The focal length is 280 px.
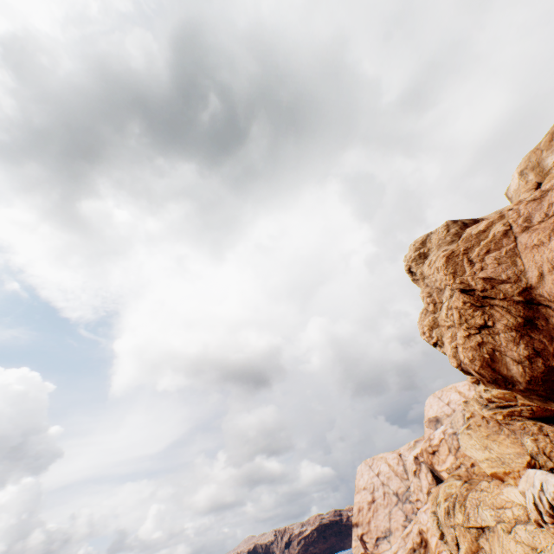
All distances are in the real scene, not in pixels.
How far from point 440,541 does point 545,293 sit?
85841 millimetres

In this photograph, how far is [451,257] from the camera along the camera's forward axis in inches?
859

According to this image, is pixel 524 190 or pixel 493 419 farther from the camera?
pixel 493 419

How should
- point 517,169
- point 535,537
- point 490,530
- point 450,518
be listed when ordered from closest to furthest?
point 517,169
point 535,537
point 490,530
point 450,518

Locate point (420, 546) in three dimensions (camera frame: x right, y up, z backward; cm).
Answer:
(3672, -6911, -7100)

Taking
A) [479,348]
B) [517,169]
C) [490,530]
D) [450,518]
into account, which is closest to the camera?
[479,348]

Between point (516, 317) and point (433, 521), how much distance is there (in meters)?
73.5

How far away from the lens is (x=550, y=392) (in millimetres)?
18750

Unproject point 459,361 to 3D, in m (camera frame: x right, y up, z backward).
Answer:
(14.77, -6.84, -22.45)

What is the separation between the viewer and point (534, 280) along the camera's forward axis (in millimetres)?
17172

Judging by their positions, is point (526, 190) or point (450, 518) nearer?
point (526, 190)

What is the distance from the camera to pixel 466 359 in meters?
21.5

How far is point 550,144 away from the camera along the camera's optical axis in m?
25.5

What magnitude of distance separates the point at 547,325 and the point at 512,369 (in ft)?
12.4

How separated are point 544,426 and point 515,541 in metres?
21.1

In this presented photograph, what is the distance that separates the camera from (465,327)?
21.2m

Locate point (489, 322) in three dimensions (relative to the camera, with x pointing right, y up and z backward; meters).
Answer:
(15.16, -3.24, -19.77)

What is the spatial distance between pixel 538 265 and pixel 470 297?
472 cm

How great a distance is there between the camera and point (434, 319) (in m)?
26.1

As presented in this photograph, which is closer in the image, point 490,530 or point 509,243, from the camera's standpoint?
point 509,243

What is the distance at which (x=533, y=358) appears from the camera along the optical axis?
17.8 m

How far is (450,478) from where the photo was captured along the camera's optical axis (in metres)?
68.7

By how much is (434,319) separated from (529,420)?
44323mm
